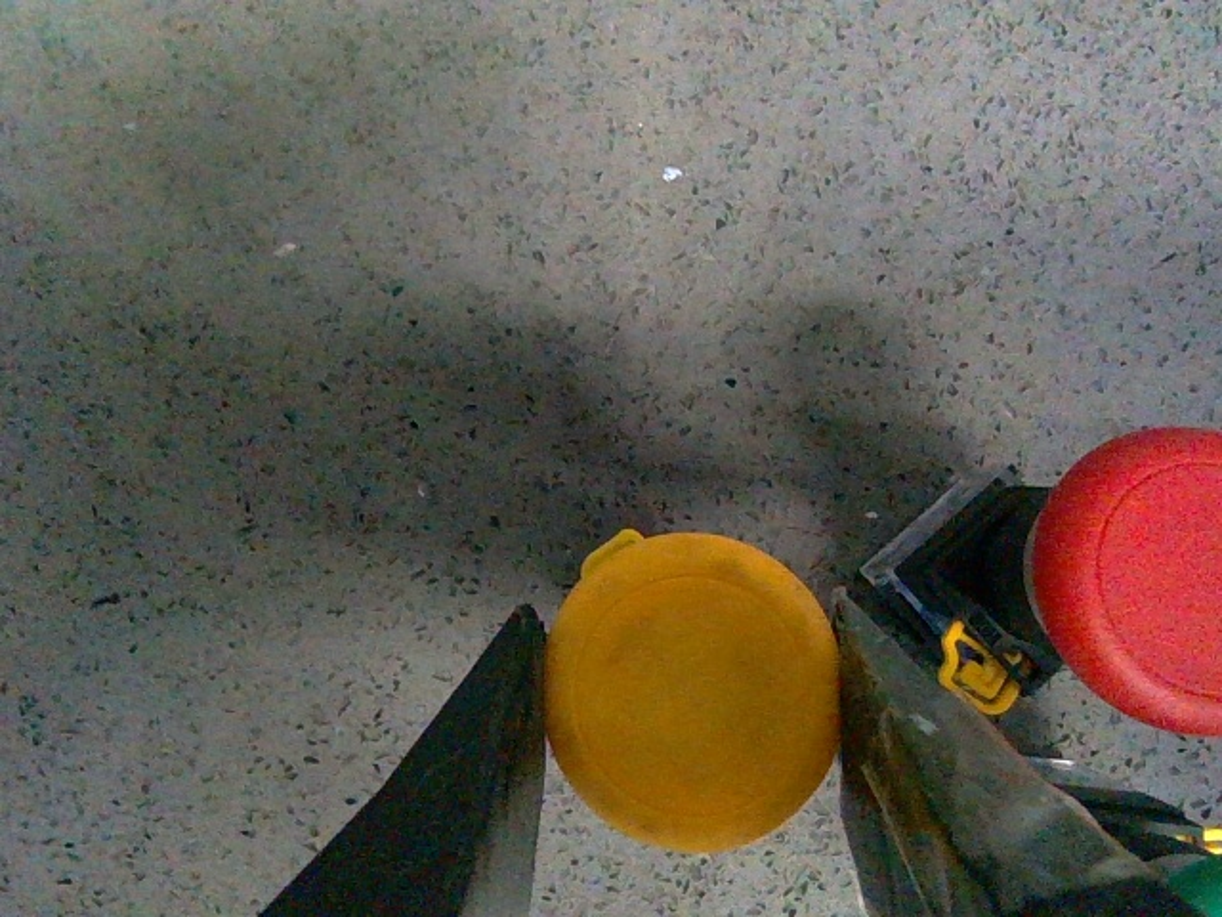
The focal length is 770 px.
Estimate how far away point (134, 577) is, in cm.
17.7
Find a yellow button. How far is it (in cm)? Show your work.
Position in the image: (694, 688)
Edge pixels: (691, 533), (691, 851)
Size in pixels = 851 - 533 = 318 px
Physical size: about 3.8 cm
Distance from the camera = focal length * physical size / size in pixels = 770 * 3.8 / 318 = 9.2 cm
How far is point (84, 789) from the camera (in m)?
0.172
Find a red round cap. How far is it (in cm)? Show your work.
Position in the image: (1127, 549)
Edge pixels: (1126, 436), (1126, 713)
Size in pixels = 713 - 436 = 277 px
Physical size: about 3.5 cm
Distance from the camera = focal length * physical size / size in pixels = 770 * 3.5 / 277 = 9.7 cm
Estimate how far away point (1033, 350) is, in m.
0.178
